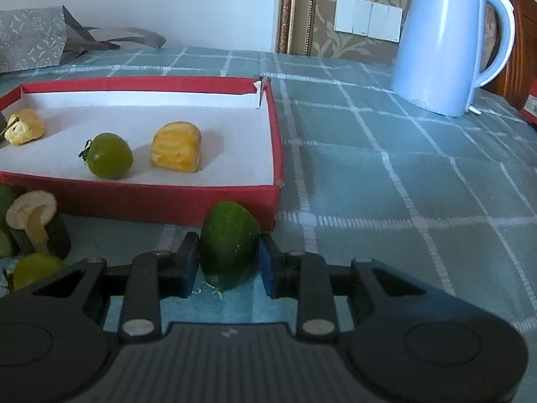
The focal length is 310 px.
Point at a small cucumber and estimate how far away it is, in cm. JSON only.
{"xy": [229, 233], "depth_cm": 13.2}
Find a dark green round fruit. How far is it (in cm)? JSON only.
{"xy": [108, 155], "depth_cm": 21.4}
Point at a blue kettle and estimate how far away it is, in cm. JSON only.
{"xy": [437, 75], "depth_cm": 38.3}
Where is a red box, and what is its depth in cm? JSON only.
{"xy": [181, 203], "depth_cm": 17.8}
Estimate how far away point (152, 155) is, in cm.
23.9
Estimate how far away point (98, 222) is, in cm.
19.0
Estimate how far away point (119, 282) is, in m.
0.085
